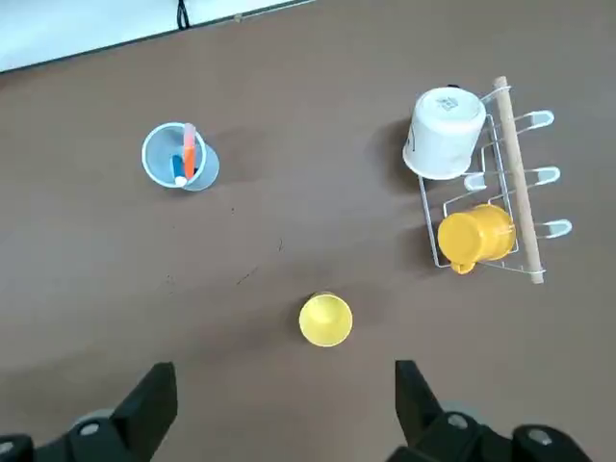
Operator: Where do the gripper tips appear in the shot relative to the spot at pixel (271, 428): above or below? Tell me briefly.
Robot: In the shot, the gripper tips are above the spot at pixel (271, 428).
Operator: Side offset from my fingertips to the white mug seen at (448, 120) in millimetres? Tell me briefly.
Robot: Should be 174 millimetres to the right.
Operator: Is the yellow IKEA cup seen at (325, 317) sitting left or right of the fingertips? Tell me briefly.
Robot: For the yellow IKEA cup seen at (325, 317), it's right.
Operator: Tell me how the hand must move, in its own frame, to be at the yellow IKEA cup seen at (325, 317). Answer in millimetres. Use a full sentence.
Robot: It's 33 millimetres to the right, 125 millimetres down and 412 millimetres forward in the gripper's frame.
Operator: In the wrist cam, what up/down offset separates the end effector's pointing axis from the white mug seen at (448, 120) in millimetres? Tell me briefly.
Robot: Roughly 154 millimetres up.
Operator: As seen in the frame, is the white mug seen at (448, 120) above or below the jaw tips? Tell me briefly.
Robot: The white mug seen at (448, 120) appears above the jaw tips in the frame.
